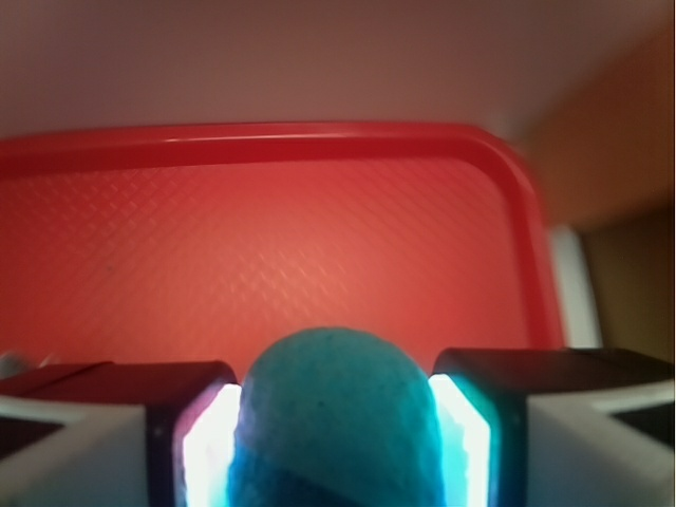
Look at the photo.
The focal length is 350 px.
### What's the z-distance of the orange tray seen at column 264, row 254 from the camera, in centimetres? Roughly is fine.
Depth: 23 centimetres.

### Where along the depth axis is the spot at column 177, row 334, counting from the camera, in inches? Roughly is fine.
Its depth is about 8 inches.

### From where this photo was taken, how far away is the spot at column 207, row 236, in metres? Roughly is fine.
Roughly 0.23 metres from the viewpoint.

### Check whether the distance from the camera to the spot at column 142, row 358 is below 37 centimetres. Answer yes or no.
yes

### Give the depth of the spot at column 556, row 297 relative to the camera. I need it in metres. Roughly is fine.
Approximately 0.24 metres.

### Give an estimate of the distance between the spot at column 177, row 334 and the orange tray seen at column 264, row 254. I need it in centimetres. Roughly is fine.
Approximately 7 centimetres.

